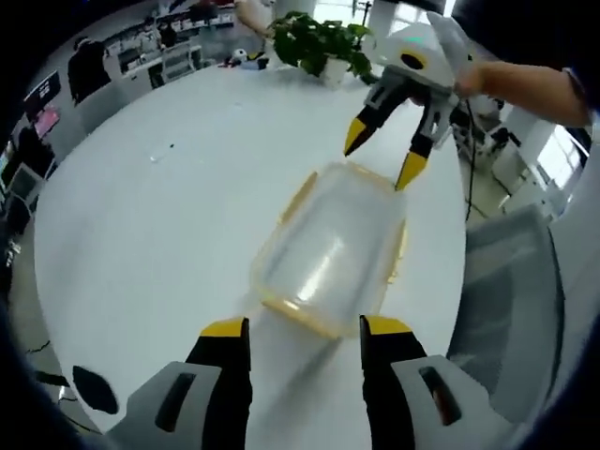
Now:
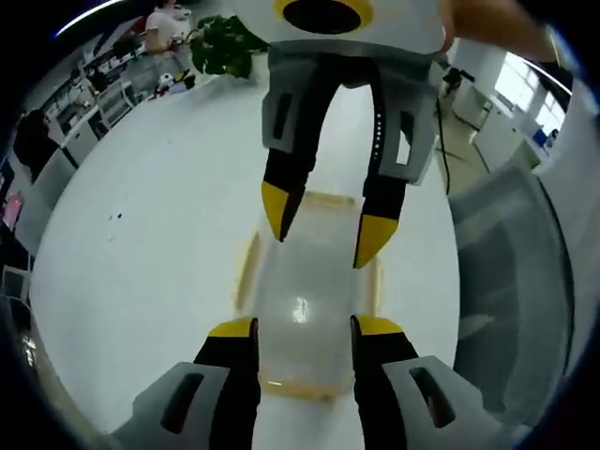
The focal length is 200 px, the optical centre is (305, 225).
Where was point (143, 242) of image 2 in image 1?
[190, 171]
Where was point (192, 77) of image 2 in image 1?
[266, 60]
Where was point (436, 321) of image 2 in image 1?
[434, 320]
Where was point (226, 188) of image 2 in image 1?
[282, 153]
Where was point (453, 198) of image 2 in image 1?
[470, 229]
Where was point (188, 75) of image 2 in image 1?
[262, 57]
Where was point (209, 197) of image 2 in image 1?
[265, 155]
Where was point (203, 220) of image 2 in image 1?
[256, 170]
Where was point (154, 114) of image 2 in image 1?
[223, 79]
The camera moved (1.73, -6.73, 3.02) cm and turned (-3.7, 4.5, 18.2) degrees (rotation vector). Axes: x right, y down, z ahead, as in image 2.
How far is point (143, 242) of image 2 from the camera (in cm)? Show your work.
Same point in image 1: (190, 171)
Lens distortion: too large to triangulate
Depth: about 23.6 cm
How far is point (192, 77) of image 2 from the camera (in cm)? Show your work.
Same point in image 1: (266, 60)
Lens distortion: too large to triangulate
Depth: about 54.7 cm
